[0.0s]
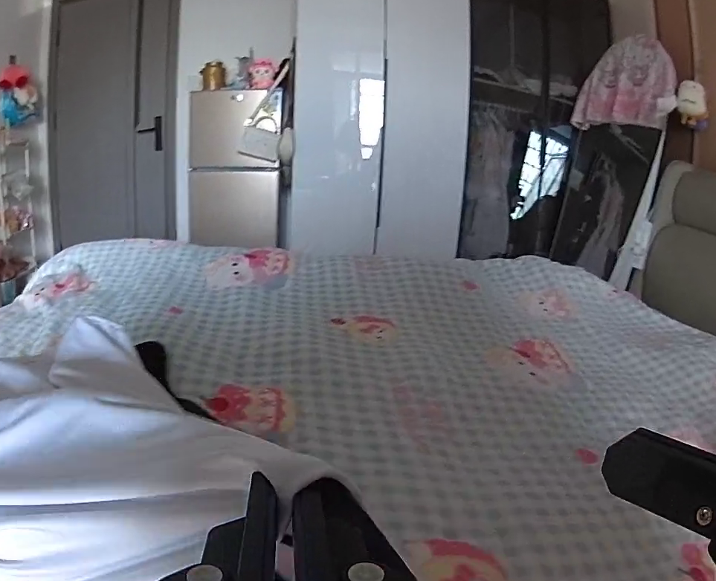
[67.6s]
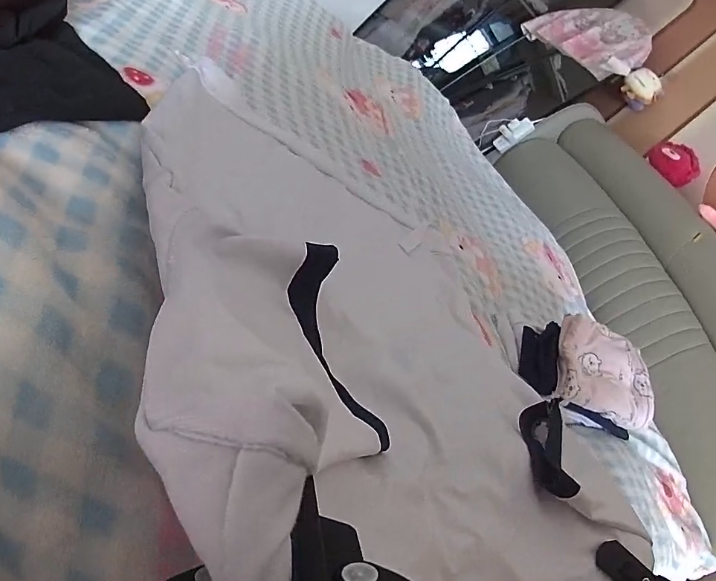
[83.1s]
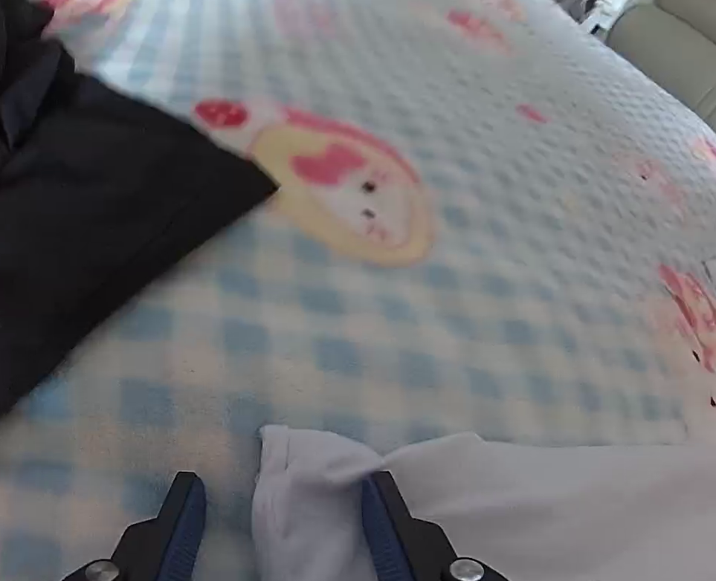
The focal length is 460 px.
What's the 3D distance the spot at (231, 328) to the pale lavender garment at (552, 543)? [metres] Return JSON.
{"estimate_m": 0.13}
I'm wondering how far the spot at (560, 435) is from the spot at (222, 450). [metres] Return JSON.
{"estimate_m": 0.14}
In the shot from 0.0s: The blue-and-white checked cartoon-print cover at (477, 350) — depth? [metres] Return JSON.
{"estimate_m": 0.87}
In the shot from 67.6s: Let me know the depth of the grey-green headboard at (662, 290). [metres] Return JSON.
{"estimate_m": 1.00}
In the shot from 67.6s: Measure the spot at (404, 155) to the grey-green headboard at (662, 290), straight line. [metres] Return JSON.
{"estimate_m": 0.74}
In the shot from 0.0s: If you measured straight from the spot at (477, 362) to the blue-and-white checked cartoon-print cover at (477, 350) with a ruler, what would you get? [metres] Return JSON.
{"estimate_m": 0.05}
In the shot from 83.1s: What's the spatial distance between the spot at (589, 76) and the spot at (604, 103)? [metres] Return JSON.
{"estimate_m": 0.11}
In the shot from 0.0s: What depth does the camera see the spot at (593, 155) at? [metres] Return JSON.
{"estimate_m": 2.10}
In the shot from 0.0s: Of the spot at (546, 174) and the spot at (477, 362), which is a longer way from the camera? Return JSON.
{"estimate": "spot at (546, 174)"}
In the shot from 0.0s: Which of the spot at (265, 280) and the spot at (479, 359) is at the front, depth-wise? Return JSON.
{"estimate": "spot at (479, 359)"}
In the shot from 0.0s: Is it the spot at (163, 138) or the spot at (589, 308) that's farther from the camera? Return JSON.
{"estimate": "spot at (163, 138)"}
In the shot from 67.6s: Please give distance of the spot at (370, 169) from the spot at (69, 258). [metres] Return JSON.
{"estimate_m": 0.50}
